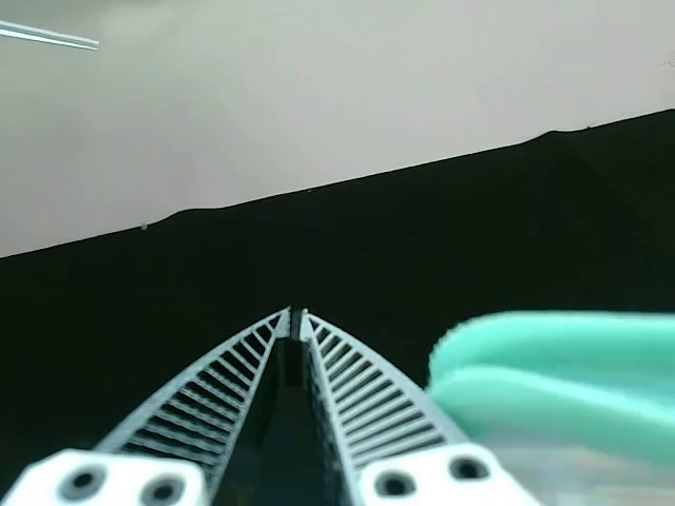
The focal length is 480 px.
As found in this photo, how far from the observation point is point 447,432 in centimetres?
8.8

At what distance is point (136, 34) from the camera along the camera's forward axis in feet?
1.29

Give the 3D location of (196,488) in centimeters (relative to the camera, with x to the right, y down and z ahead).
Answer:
(-1.9, 3.6, 7.1)

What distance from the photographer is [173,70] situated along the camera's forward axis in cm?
41.2

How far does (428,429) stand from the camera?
9.1cm

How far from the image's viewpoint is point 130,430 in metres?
0.09

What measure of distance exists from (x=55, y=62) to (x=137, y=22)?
0.08 meters

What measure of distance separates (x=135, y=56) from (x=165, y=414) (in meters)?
0.39

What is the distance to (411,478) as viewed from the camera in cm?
7.4

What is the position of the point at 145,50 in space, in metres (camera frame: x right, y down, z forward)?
(-0.151, -0.164, 0.400)

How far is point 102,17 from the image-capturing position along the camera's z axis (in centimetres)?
38.1

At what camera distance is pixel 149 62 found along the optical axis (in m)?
0.41

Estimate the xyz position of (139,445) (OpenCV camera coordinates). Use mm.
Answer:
(-33, 35, 85)

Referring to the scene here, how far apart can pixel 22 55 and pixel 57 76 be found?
2.9 centimetres

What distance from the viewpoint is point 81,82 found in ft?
1.33

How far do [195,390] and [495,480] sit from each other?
6.0 cm

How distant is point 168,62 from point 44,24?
0.09m
